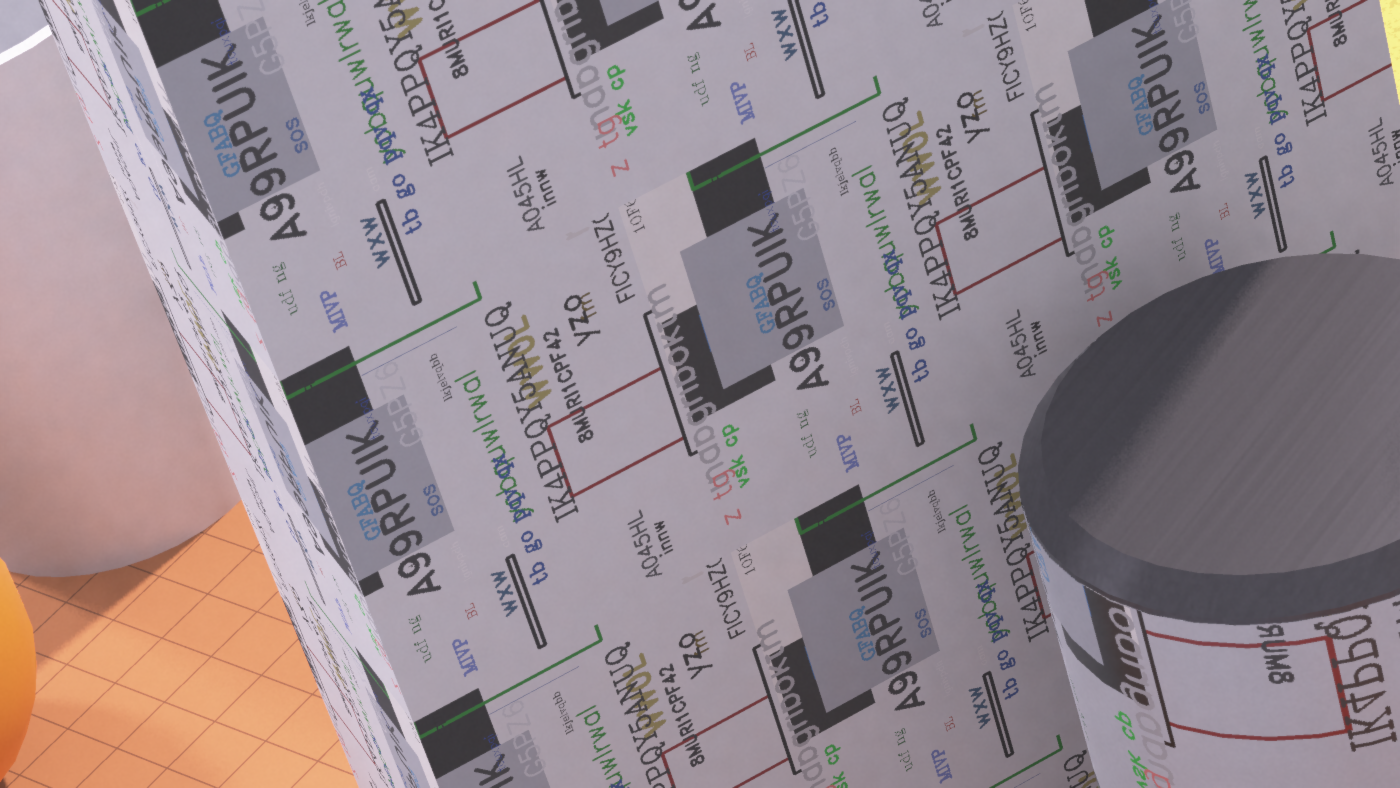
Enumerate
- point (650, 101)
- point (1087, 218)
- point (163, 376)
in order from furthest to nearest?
1. point (163, 376)
2. point (1087, 218)
3. point (650, 101)

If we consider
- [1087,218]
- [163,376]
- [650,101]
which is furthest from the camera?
[163,376]

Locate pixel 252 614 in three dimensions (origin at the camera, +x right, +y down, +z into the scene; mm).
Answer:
(-79, 39, 818)

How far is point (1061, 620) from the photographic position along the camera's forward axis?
624 mm

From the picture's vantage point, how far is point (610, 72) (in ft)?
1.982

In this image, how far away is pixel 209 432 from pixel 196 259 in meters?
0.216

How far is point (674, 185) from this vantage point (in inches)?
24.30

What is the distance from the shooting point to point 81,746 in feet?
2.630

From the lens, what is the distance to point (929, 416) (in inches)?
25.84

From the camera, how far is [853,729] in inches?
26.70

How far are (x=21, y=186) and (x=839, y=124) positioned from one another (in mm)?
202

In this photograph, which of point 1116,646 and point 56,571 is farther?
point 56,571

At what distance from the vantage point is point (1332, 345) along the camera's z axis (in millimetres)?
625

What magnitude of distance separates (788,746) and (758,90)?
0.356ft

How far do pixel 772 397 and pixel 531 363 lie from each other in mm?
39

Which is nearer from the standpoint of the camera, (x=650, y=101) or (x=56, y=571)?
(x=650, y=101)

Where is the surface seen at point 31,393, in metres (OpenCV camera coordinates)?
(-0.116, 0.000, 0.807)

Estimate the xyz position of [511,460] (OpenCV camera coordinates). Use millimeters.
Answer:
(-25, 9, 627)

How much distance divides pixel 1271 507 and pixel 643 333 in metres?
0.088

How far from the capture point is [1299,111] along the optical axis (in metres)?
0.661

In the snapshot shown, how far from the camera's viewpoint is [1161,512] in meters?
0.607

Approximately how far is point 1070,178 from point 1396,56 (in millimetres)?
171

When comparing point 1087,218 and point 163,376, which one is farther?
point 163,376
